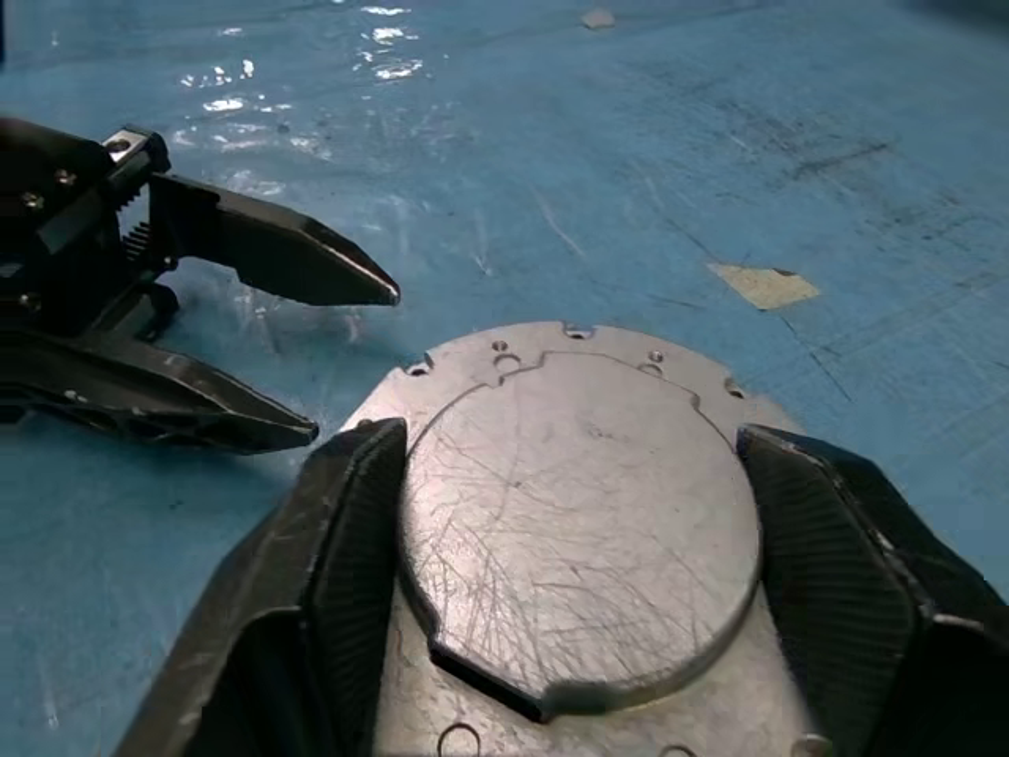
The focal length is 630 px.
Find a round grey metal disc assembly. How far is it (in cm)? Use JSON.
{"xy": [579, 611], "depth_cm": 8.0}
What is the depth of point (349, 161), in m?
0.261
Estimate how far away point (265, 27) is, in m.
0.376
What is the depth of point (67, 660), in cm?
12.7
